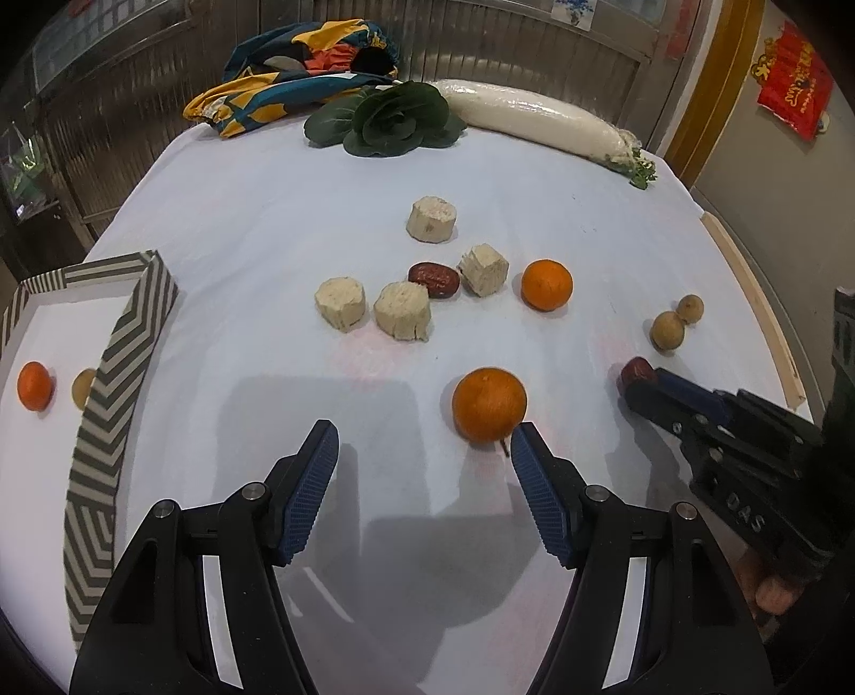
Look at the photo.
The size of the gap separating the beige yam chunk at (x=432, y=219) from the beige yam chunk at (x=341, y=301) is 6.4 cm.
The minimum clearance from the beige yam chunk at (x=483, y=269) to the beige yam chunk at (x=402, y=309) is 3.0 cm.
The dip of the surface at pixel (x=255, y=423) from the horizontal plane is 0 degrees.
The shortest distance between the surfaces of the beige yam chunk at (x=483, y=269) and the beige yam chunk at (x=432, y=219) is 3.4 cm.
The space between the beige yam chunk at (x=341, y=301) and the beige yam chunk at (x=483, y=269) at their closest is 5.8 cm.
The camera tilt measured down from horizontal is 57 degrees.
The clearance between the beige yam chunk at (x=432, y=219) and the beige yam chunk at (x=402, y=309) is 5.6 cm.
